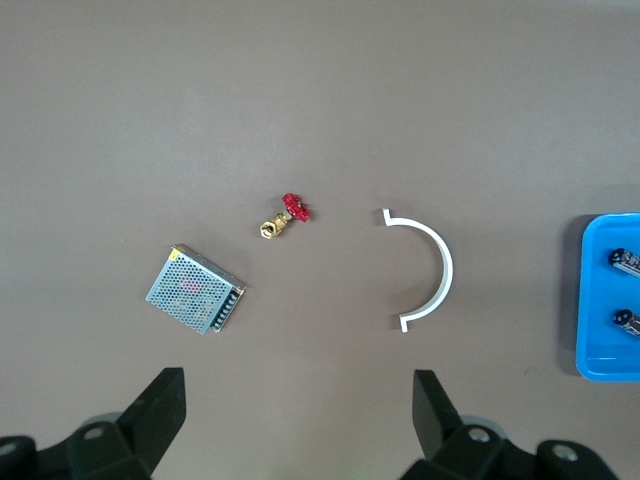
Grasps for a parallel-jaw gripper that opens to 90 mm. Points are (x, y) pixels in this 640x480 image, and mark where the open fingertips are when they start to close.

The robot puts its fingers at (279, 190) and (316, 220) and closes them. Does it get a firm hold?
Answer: Yes

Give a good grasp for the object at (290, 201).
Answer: [[287, 215], [307, 199]]

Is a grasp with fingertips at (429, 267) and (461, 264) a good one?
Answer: Yes

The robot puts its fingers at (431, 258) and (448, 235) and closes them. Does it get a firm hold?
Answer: Yes

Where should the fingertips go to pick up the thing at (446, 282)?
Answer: [[435, 262], [455, 259]]

